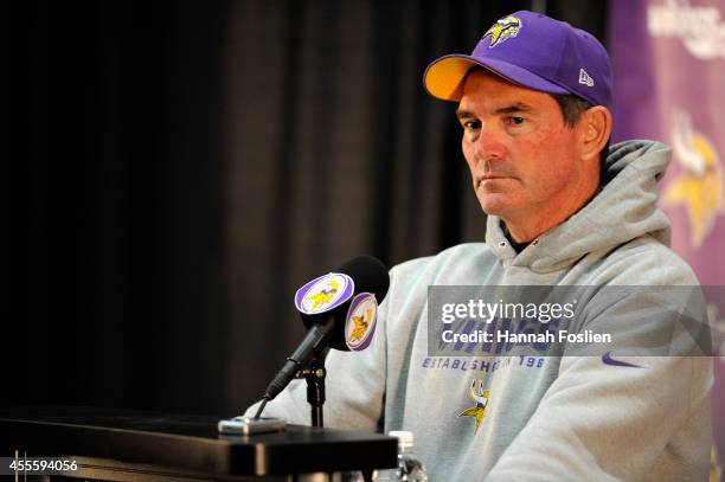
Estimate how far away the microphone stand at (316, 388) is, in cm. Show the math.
Opposite edges: (318, 350), (314, 426)
Physical size across the line of sight ~ 8.1 cm
Apparent size = sqrt((318 - 314)**2 + (426 - 350)**2) = 76 px
Focal length ~ 5390 px
Distance = focal length * physical size / apparent size = 5390 * 8.1 / 76 = 574.5 cm
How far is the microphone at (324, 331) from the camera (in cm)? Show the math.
Opposite edges: (367, 255), (266, 402)
Physical size across the line of sight ~ 19.1 cm
Apparent size = sqrt((367 - 266)**2 + (402 - 255)**2) = 178 px
Distance = focal length * physical size / apparent size = 5390 * 19.1 / 178 = 578.4 cm
